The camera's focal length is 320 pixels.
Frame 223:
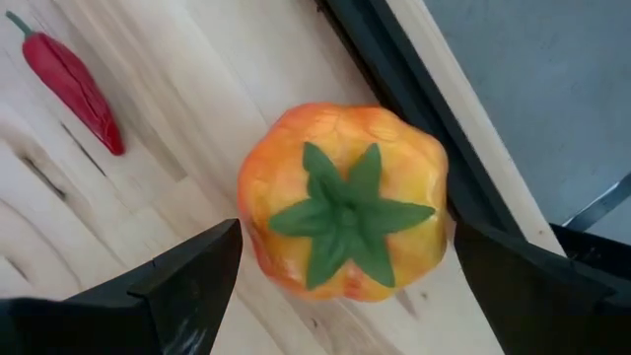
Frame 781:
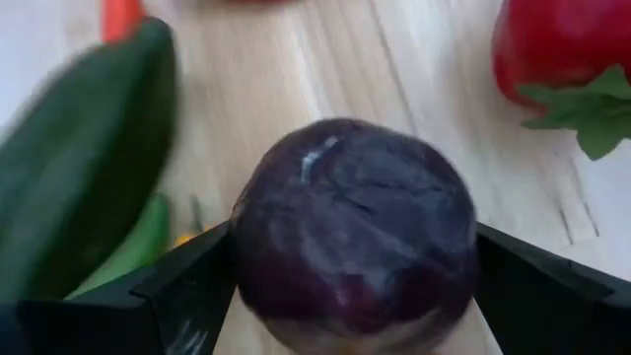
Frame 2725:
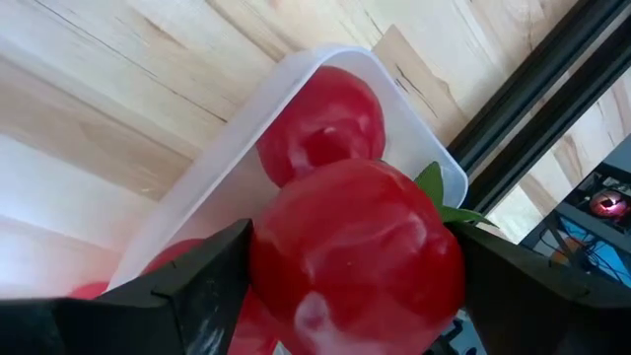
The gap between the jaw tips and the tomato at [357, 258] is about 3.1 centimeters.
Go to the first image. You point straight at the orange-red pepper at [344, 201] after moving 0.2 centimeters to the left and 1.3 centimeters up.
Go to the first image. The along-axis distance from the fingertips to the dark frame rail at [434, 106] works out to 5.2 centimeters.
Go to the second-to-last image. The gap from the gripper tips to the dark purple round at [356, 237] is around 4.1 centimeters.
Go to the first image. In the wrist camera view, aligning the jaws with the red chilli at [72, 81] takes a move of 11.5 centimeters to the left and 4.7 centimeters up.
